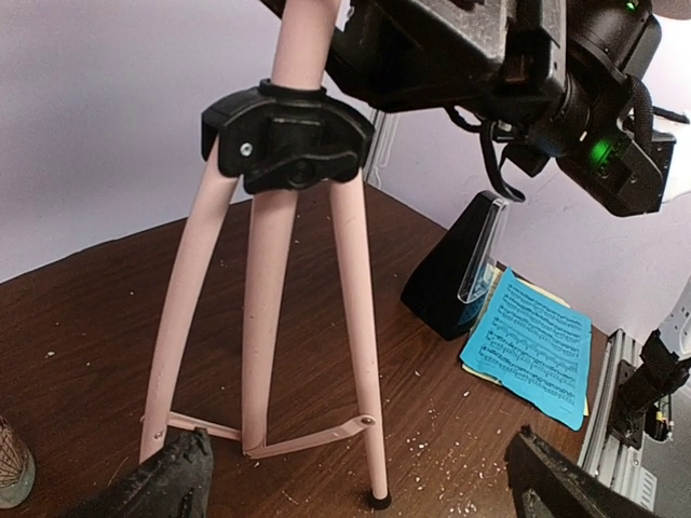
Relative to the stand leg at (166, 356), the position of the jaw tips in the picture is lower.
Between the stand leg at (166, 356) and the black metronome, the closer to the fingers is the stand leg.
